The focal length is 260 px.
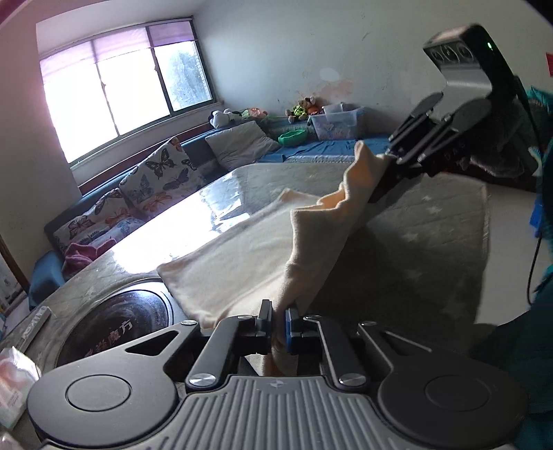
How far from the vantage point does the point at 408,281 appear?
237mm

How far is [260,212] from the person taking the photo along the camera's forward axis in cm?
43.9

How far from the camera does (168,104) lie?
2.445m

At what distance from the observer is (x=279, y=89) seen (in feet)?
7.427

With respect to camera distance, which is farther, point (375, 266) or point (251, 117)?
point (251, 117)

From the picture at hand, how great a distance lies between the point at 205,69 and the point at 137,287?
10.741 feet

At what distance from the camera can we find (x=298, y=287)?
15.6 cm

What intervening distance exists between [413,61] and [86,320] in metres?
2.239

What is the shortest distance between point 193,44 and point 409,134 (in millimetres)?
3464

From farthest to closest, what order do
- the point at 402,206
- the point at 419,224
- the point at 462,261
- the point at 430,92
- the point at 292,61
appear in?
the point at 292,61 → the point at 430,92 → the point at 402,206 → the point at 419,224 → the point at 462,261

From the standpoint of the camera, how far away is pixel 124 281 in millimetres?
385

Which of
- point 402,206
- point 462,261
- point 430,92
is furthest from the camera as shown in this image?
point 430,92

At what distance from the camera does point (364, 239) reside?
31.0cm

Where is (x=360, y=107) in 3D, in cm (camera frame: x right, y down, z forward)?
(70.8, -115.8, 188.2)

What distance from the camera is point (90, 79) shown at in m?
1.672

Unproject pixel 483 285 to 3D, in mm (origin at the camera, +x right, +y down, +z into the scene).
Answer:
(208, 43, 195)

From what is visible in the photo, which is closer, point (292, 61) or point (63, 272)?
point (63, 272)

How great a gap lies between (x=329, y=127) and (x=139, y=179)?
5.055 ft

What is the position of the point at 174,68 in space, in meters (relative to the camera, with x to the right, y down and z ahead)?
(-1.235, -2.087, 2.361)

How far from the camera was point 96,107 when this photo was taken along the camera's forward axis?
1.859 meters

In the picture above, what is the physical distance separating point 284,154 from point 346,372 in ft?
6.671

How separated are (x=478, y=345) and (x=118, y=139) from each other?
9.654 feet

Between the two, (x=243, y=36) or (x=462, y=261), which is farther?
(x=243, y=36)
